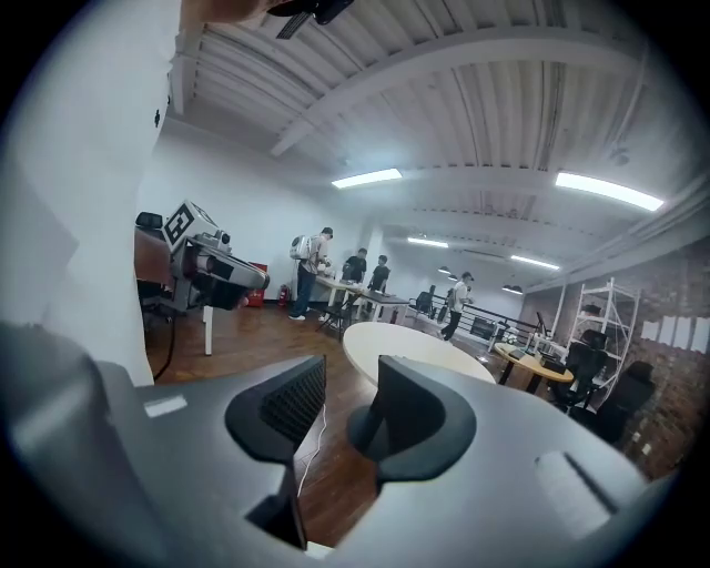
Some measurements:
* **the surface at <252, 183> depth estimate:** 1.70 m
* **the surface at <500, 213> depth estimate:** 1.83 m
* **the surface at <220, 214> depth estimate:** 1.56 m
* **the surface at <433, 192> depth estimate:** 2.05 m
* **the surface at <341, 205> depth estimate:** 2.70 m
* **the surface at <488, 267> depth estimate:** 3.32 m
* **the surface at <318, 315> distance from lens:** 2.39 m
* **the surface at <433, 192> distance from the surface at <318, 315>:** 2.41 m
